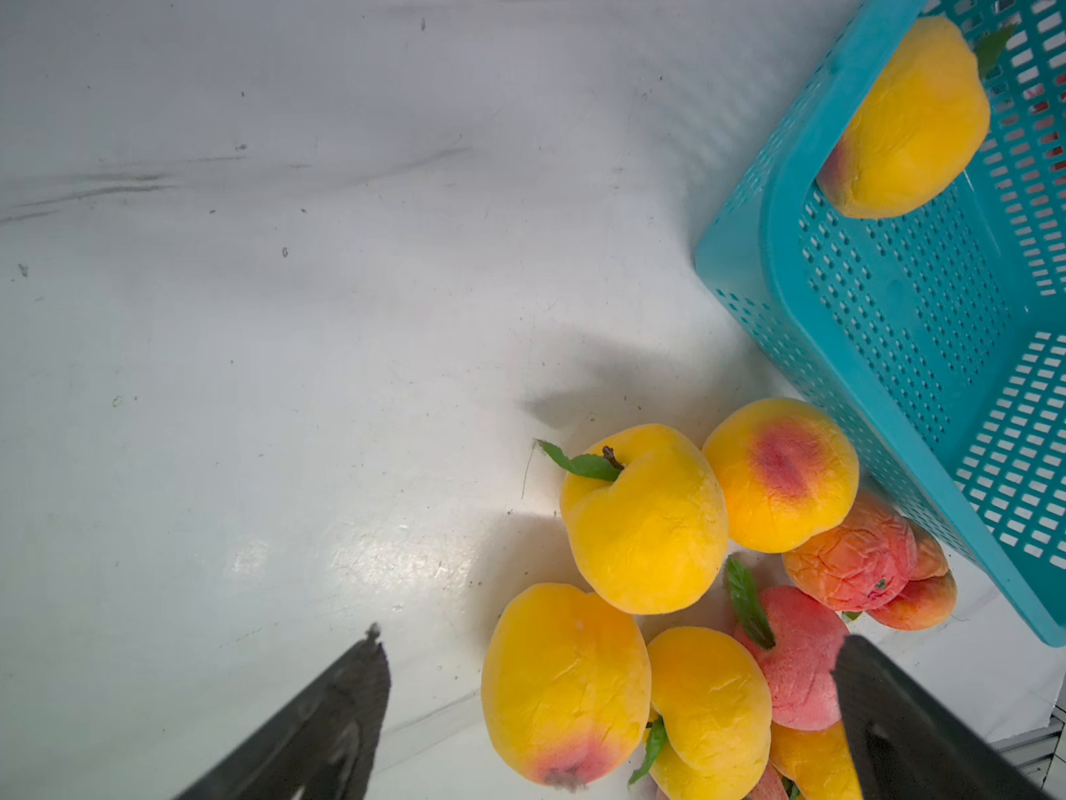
Q1. Which side of the frame, right or left, is free of the teal basket at (999, 331)?
A1. left

Q2. Would the green leaf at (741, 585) lead if the green leaf and the yellow peach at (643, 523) got reeled in toward the camera together?
A2. no

Q3. Measuring sideways from the green leaf, which edge of the frame, left or right, could a ruler reach only in the longest distance?
A3. left

Q4. Suppose scene points in front of the lens get negative z values. Which object's z is the maximum of the two, the green leaf or the yellow peach?
A4. the yellow peach

